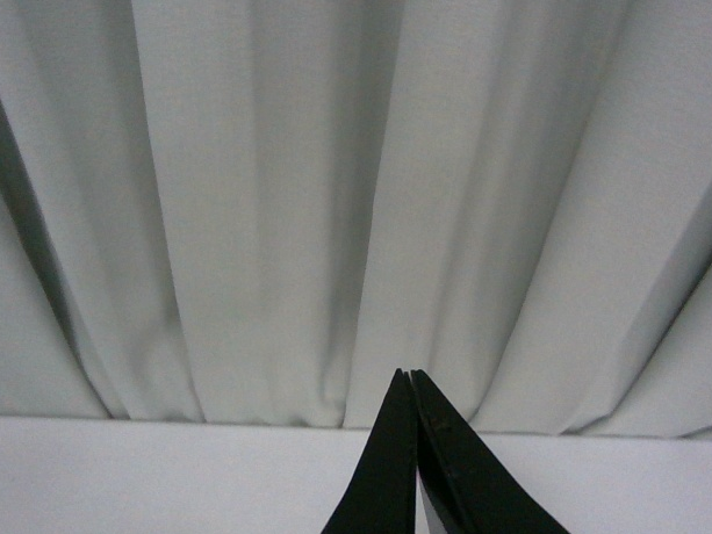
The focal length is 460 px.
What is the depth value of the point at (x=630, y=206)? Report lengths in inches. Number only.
10.4
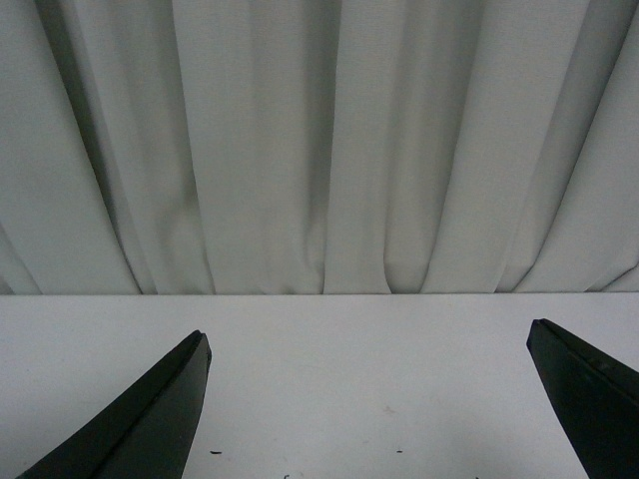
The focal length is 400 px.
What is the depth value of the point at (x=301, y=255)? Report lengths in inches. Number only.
18.4
